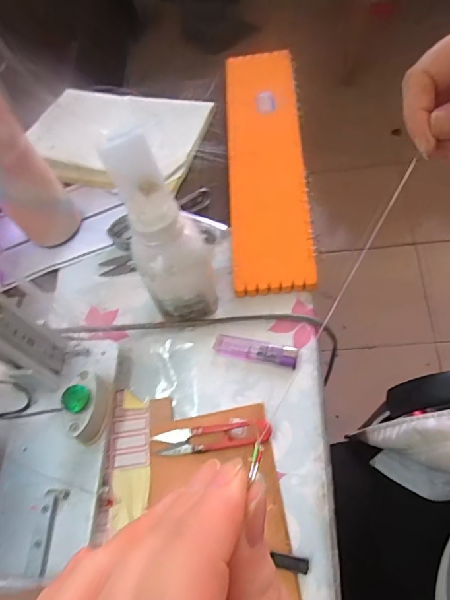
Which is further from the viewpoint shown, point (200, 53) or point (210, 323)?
point (200, 53)

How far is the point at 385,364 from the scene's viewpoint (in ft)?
3.451

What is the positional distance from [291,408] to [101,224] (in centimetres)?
29.2

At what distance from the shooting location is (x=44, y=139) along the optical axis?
55.8cm

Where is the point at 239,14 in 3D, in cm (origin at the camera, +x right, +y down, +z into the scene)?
(6.0, -100.5, 169.3)

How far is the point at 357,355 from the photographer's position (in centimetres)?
106.9

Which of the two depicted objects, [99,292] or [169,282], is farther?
[99,292]

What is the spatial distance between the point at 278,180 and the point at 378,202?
1.024 meters

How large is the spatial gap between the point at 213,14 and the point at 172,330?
5.196ft

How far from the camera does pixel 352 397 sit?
102.4 centimetres

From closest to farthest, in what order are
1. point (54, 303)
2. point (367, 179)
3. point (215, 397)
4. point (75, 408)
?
point (75, 408)
point (215, 397)
point (54, 303)
point (367, 179)

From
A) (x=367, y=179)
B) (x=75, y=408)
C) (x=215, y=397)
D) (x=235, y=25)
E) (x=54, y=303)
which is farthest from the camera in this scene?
(x=235, y=25)

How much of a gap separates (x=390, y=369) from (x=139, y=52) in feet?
4.925

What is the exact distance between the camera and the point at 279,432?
1.184ft

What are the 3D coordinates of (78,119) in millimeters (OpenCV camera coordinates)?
(-171, -209, 560)

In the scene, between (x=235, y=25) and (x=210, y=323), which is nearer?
(x=210, y=323)

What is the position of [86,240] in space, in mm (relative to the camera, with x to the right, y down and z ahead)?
(-151, -63, 503)

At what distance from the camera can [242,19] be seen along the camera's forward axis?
1702 mm

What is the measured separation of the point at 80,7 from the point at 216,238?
1423mm

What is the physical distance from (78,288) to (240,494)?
415mm

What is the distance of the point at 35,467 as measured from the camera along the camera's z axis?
364mm

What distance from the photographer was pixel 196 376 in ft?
1.311

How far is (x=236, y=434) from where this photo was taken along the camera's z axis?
0.360 metres
